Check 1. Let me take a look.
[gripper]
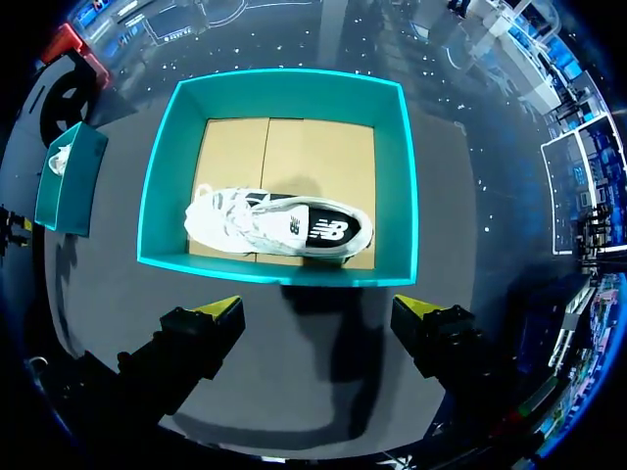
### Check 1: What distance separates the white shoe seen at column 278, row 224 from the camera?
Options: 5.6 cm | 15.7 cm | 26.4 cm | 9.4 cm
26.4 cm

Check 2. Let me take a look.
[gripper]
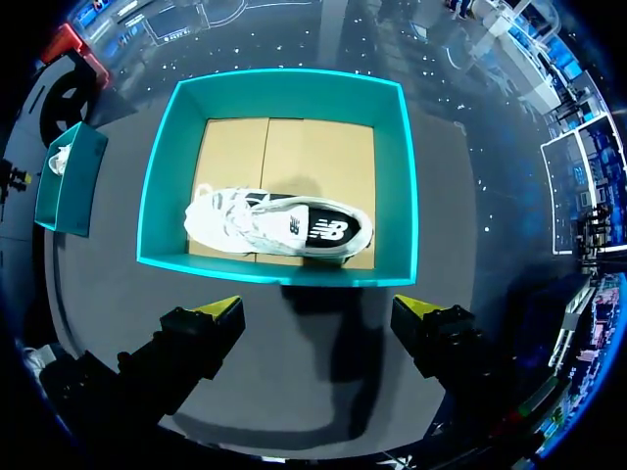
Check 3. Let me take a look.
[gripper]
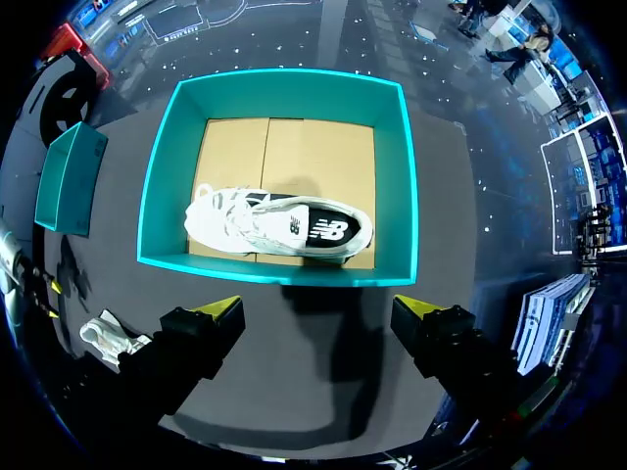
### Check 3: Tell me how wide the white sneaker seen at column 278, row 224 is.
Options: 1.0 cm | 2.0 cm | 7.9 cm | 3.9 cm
7.9 cm

